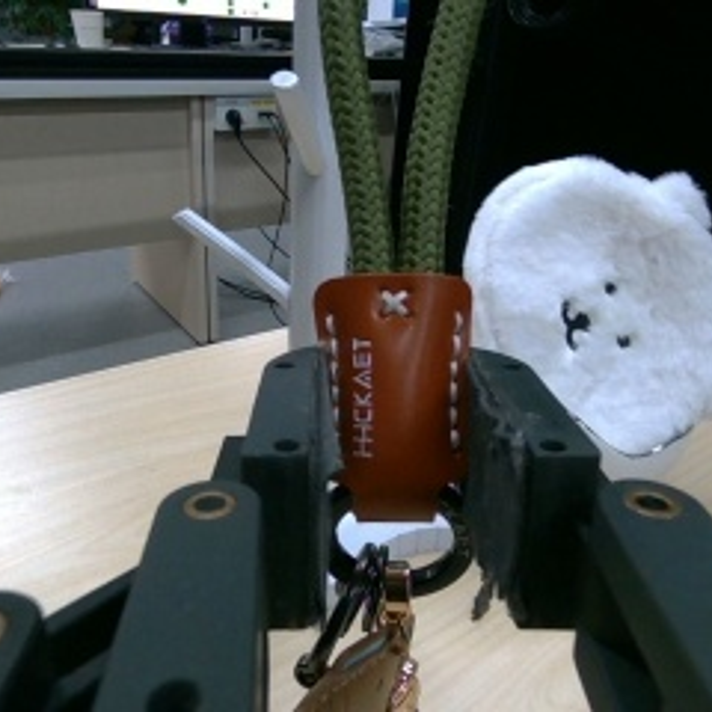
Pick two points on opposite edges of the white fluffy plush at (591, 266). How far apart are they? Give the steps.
Real size ≈ 13.8 cm
Opposite edges: (570, 158), (629, 452)
Size in pixels = √((629 − 570)² + (452 − 158)²) = 300 px
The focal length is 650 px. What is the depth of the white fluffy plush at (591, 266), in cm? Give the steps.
Depth = focal length × real size ÷ size in pixels = 650 × 13.8 ÷ 300 = 29.9 cm
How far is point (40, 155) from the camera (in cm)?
135.2
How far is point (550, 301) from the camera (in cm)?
29.1
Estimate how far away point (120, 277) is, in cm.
221.0
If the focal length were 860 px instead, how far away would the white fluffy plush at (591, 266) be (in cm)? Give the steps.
Depth = focal length × real size ÷ size in pixels = 860 × 13.8 ÷ 300 = 39.6 cm
